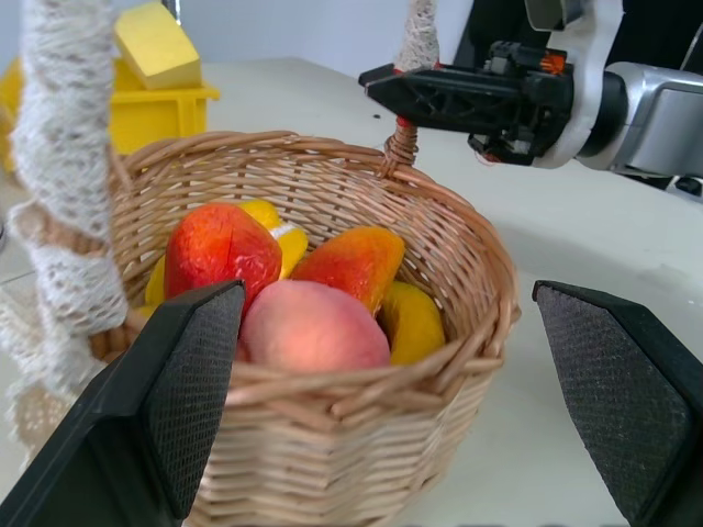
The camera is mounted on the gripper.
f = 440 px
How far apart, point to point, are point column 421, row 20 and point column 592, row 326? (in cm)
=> 17.2
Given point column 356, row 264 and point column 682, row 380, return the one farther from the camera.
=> point column 356, row 264
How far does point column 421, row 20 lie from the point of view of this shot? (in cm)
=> 19.8
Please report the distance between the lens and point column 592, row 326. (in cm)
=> 8.0
